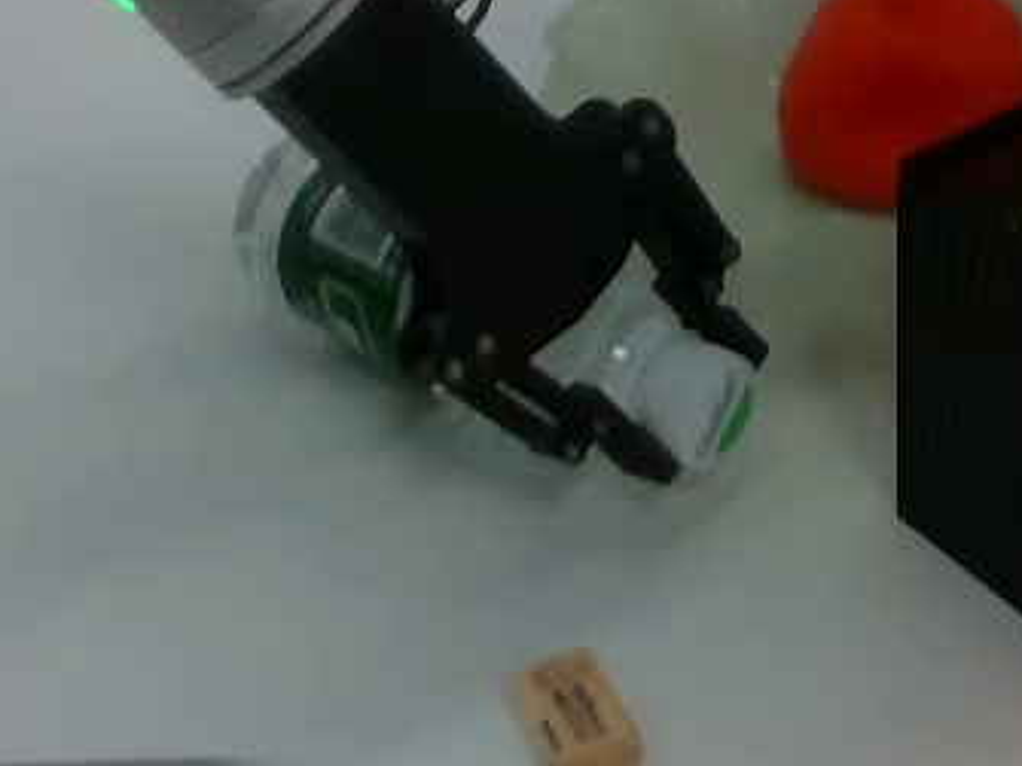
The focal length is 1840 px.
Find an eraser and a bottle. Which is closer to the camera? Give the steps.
Eraser: pixel (581, 730), depth: about 43.6 cm
Bottle: pixel (324, 263), depth: about 53.1 cm
Depths: 43.6 < 53.1
Answer: eraser
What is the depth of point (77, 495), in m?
0.55
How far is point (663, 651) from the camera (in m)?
0.47
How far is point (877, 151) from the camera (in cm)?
59.0
